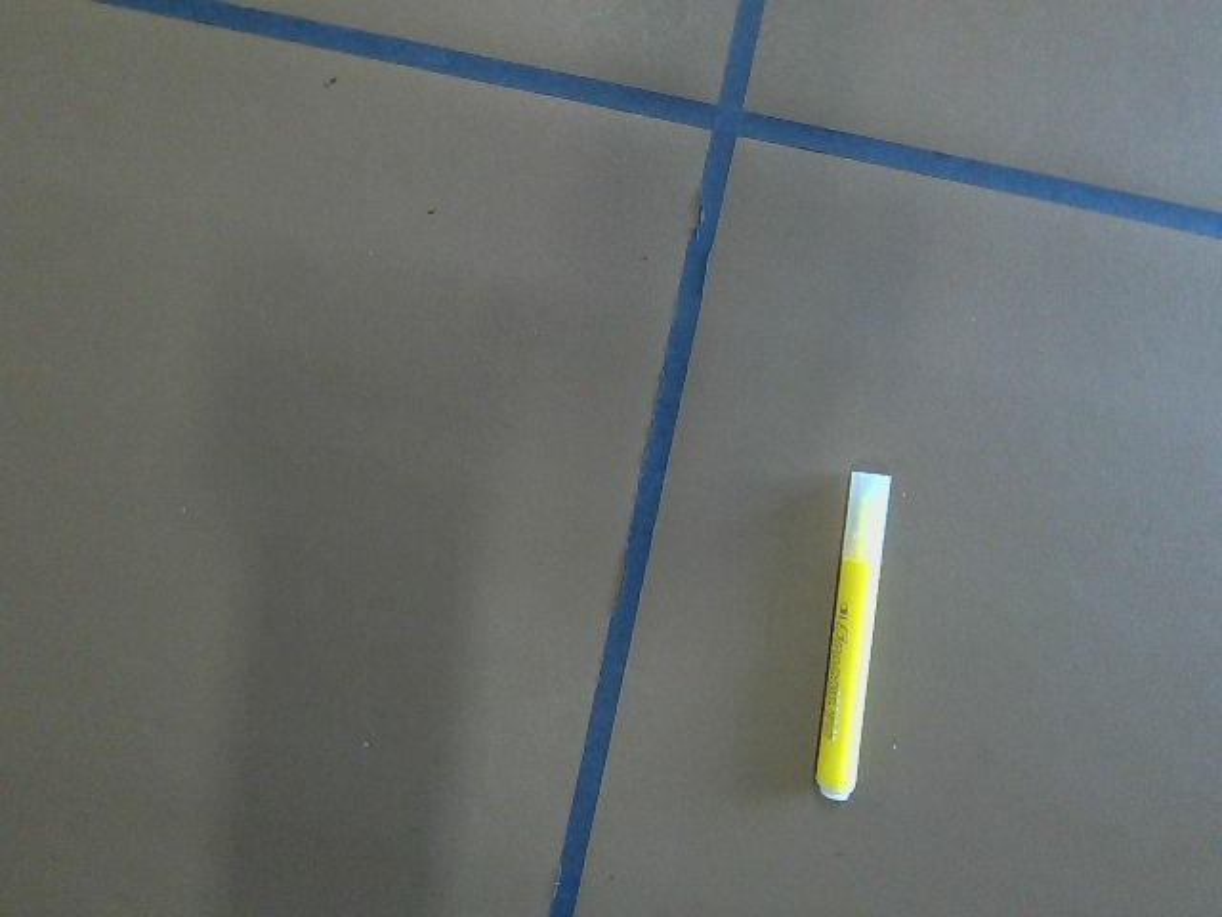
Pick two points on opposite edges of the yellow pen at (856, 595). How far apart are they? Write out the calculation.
Real size ≈ 13.3 cm
Edges: (833, 799), (870, 475)
Size in pixels = √((870 - 833)² + (799 - 475)²) = 326 px
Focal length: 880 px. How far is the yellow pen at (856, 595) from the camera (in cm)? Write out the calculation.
Distance = focal length · real size / size in pixels = 880 · 13.3 / 326 = 35.9 cm
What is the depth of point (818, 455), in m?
0.361
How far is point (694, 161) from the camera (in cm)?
35.6
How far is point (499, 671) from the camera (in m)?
0.361
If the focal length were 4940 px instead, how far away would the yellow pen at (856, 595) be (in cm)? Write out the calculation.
Distance = focal length · real size / size in pixels = 4940 · 13.3 / 326 = 201.5 cm
